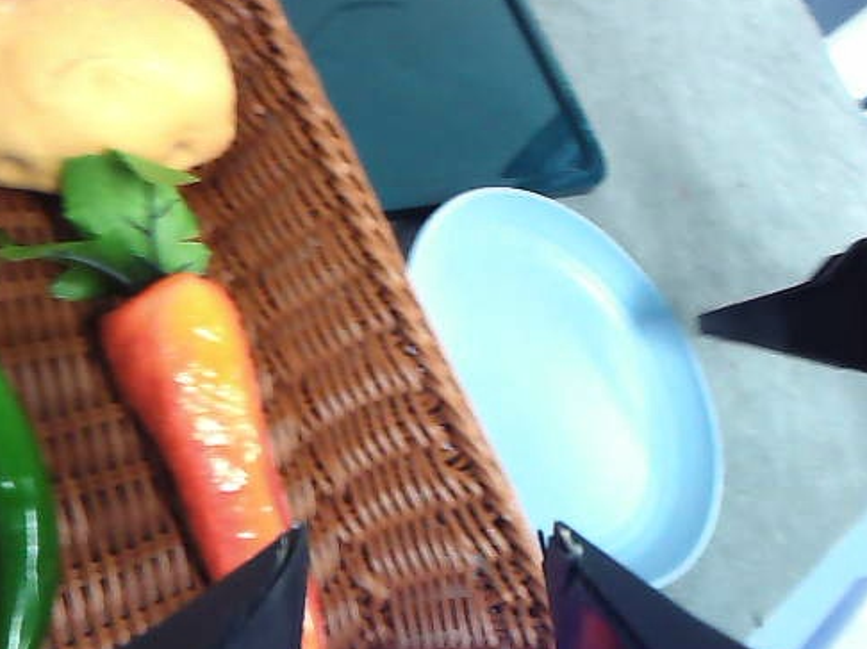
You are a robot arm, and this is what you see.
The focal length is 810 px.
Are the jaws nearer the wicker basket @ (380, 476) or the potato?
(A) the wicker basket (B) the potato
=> A
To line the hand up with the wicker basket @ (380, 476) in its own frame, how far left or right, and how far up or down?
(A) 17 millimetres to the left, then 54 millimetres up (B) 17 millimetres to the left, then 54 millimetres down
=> B
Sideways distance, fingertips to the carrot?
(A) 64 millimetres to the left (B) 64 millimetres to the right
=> A
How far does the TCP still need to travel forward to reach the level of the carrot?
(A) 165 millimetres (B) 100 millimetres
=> B
